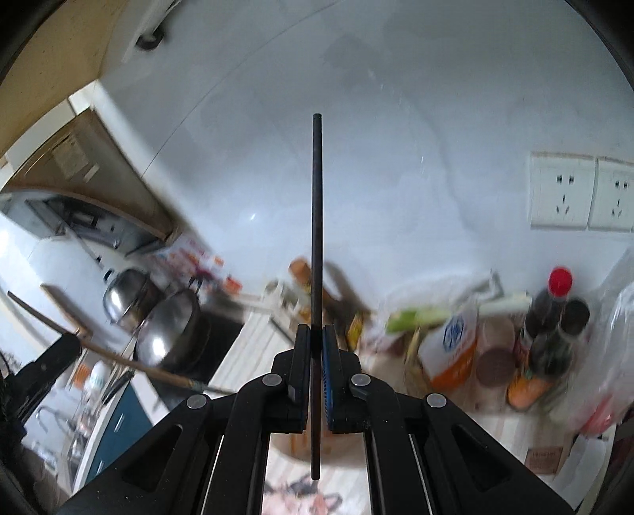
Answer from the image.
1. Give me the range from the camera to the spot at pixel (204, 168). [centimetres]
37.3
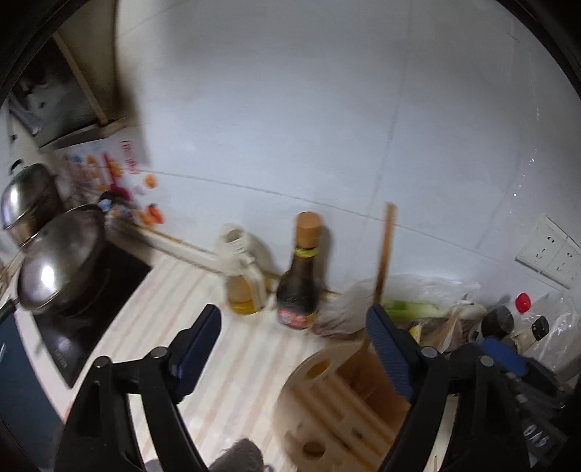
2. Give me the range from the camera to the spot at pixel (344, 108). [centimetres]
19.8
